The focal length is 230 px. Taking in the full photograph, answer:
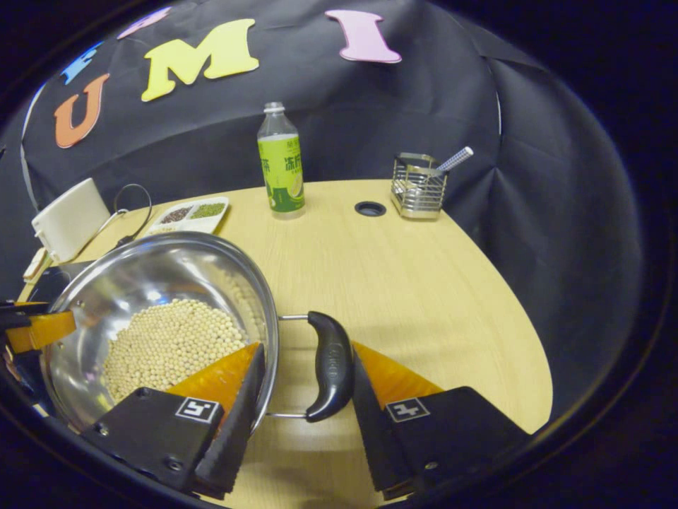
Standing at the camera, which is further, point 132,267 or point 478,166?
point 478,166

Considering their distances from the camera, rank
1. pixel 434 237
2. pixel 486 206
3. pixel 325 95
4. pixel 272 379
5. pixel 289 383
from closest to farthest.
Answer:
pixel 272 379, pixel 289 383, pixel 434 237, pixel 325 95, pixel 486 206

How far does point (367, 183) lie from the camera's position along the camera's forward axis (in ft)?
1.681

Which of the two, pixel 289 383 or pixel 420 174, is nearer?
pixel 289 383

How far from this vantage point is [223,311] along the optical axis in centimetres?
20.0

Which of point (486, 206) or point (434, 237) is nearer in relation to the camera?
point (434, 237)

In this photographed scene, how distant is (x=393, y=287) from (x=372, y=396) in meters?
0.179

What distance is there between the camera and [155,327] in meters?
0.171

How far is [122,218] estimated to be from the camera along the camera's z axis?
1.272 feet

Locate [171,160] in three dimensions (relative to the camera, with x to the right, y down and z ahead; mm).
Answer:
(-453, -311, 452)

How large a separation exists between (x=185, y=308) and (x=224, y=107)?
0.559 metres

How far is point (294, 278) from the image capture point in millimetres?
259

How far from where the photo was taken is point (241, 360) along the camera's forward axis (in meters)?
0.107

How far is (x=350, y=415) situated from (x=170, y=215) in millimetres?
478

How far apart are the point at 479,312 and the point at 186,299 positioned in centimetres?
33.5

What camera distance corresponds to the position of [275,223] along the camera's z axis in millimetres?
359

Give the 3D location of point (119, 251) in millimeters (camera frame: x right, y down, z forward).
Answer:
(-245, -6, 166)

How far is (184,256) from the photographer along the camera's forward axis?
196 millimetres

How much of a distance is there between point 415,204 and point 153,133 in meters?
0.695

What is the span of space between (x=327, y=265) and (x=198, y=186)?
0.512 m

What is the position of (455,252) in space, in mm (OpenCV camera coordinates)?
(177, -4, 308)

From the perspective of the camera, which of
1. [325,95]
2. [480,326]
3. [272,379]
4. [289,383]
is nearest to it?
[272,379]

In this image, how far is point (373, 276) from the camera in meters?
0.266
